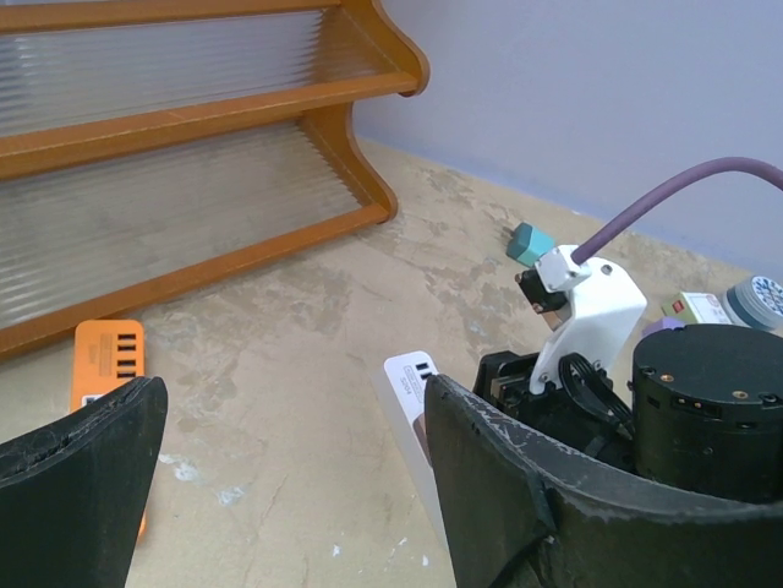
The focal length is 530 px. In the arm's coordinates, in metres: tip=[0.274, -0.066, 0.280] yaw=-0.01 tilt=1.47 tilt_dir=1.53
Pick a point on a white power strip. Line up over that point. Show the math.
White power strip: at (405, 370)
Going straight down, the gripper lands at: (197, 562)
Error right in the image: about 0.152 m
Error up in the image: about 0.151 m
Image right, in the arm's axes = (cos(yaw), sin(yaw)) = (cos(-0.01), sin(-0.01)) = (1.000, -0.010)
Image up, in the arm's axes = (-sin(yaw), cos(yaw)) = (0.010, 1.000)
Move = error right * image right + error up * image up = 0.152 * (1.000, -0.010) + 0.151 * (0.010, 1.000) = (0.154, 0.149) m
Target = tip + move = (0.274, -0.066) + (0.154, 0.149) = (0.428, 0.083) m
Length of the move = sqrt(0.154^2 + 0.149^2) = 0.214 m
Already lined up (within 0.02 m)? 0.214 >= 0.02, so no
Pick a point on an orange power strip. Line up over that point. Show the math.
Orange power strip: at (109, 339)
Going straight down, the gripper lands at: (197, 562)
Error right in the image: about -0.086 m
Error up in the image: about 0.140 m
Image right, in the arm's axes = (cos(yaw), sin(yaw)) = (cos(-0.01), sin(-0.01)) = (1.000, -0.010)
Image up, in the arm's axes = (-sin(yaw), cos(yaw)) = (0.010, 1.000)
Move = error right * image right + error up * image up = -0.086 * (1.000, -0.010) + 0.140 * (0.010, 1.000) = (-0.085, 0.141) m
Target = tip + move = (0.274, -0.066) + (-0.085, 0.141) = (0.189, 0.075) m
Length of the move = sqrt((-0.085)^2 + 0.141^2) = 0.165 m
Already lined up (within 0.02 m)? 0.165 >= 0.02, so no
